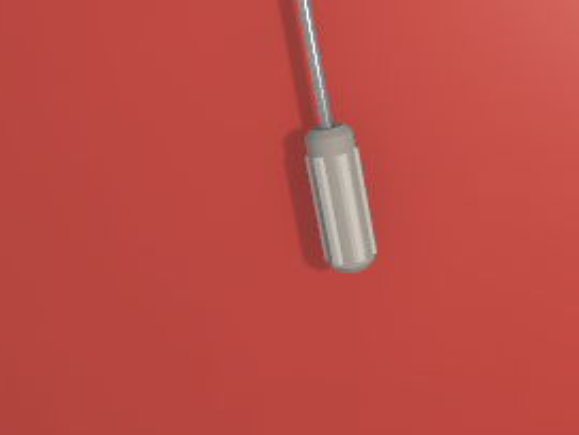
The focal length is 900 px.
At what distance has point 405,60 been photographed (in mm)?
359

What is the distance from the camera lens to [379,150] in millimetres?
369

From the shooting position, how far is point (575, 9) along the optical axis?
0.352 m

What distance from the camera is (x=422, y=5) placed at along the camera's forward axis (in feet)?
1.157

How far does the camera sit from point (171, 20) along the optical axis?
356 millimetres

